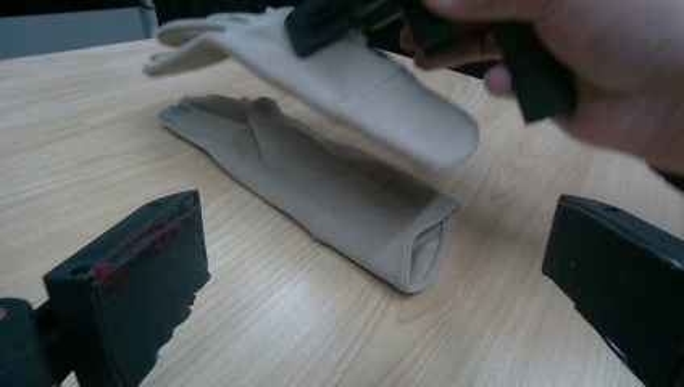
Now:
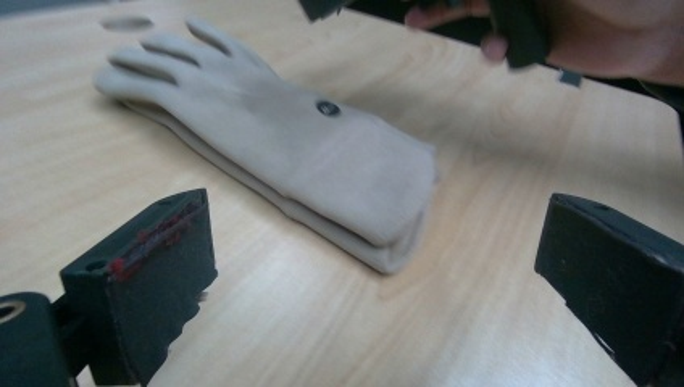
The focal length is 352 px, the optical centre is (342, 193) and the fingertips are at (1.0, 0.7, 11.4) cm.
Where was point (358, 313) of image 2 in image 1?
[379, 335]
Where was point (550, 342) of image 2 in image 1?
[567, 374]
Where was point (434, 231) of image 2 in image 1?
[454, 259]
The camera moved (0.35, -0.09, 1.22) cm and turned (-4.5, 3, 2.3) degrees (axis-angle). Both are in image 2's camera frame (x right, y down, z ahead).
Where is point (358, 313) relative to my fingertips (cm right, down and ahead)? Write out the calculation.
Match in image 1: (379, 335)
Lens distortion: small
Corrected for the turn = (379, 335) rotated by (4.5, -3, -2.3) degrees = (365, 302)
Disparity in y = 302 − 313 = -11 px
Pixels from centre = 302 − 193 = 109 px
Depth = (focal length × move down − pixels from centre × move ahead) / disparity = (352 × (-0.09) − 109 × 1.22) / (-11) = (-31.68 − 132.98) / (-11) = -164.66 / (-11) = 15.0 cm
Right of the camera = (x − centre x) × depth / focal length = (358 − 342) × 15.0 / 352 = 0.7 cm
Down from the camera = (y − centre y) × depth / focal length = (313 − 193) × 15.0 / 352 = 5.1 cm
Offset = (right, down, depth) − fingertips = (0.7, 5.1, 15.0) − (1.0, 0.7, 11.4) = (-0.3, 4.4, 3.6) cm
Between the fingers? no
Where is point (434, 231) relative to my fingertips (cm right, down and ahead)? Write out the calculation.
Match in image 1: (454, 259)
Lens distortion: small
Corrected for the turn = (454, 259) rotated by (4.5, -3, -2.3) degrees = (435, 226)
Disparity in y = 226 − 231 = -5 px, too small to triangulate
Depth by eye ≈ 18.5 cm
Right of the camera = (x − centre x) × depth / focal length = (434 − 342) × 18.5 / 352 = 4.8 cm
Down from the camera = (y − centre y) × depth / focal length = (231 − 193) × 18.5 / 352 = 2.0 cm
Offset = (right, down, depth) − fingertips = (4.8, 2.0, 18.5) − (1.0, 0.7, 11.4) = (3.8, 1.3, 7.1) cm
Between the fingers? no
